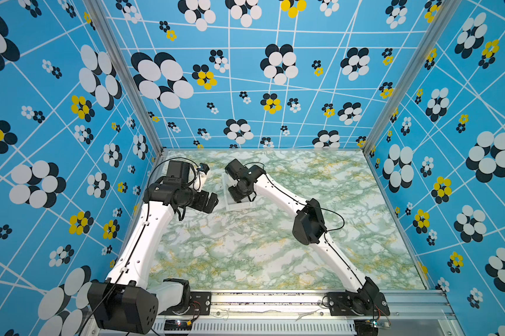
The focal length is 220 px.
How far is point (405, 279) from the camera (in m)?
0.801
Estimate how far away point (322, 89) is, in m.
0.986
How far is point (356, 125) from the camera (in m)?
1.136
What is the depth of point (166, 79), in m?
0.948
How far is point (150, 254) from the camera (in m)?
0.451
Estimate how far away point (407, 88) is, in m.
0.937
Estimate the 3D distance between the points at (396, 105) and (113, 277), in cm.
121.5
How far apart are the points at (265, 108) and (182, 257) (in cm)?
76.7
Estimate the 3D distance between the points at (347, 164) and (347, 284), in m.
0.666
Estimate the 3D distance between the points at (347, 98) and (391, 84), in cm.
18.5
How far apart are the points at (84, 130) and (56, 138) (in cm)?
11.8
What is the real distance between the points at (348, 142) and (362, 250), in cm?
60.8
